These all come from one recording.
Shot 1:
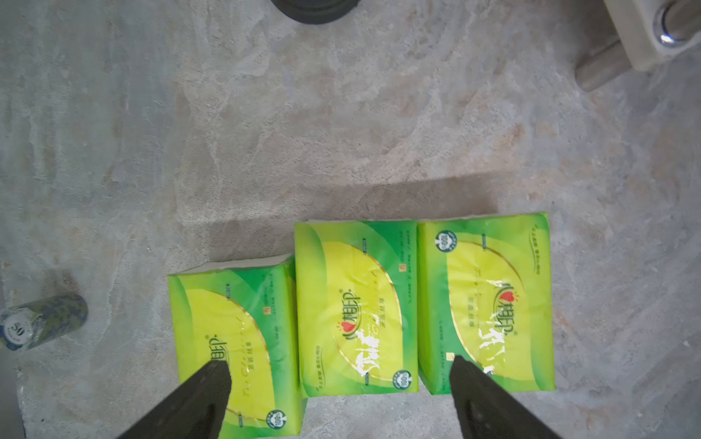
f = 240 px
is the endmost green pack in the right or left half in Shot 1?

Right

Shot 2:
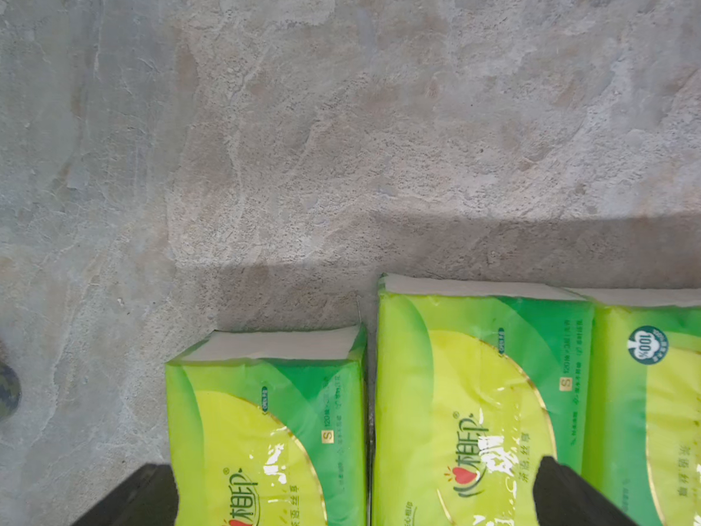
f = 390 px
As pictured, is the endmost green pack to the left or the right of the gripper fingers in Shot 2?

Right

